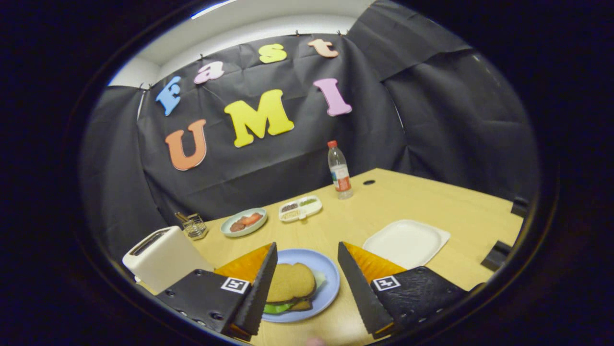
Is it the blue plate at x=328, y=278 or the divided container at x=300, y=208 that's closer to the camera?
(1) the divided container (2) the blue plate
2

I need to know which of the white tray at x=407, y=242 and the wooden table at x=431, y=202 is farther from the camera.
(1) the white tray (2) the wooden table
2

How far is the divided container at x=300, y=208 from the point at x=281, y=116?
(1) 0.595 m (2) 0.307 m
1

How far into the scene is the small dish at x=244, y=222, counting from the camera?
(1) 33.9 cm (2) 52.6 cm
2

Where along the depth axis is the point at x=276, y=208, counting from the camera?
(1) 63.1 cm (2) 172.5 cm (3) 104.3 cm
1

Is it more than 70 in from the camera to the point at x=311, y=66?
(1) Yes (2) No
2

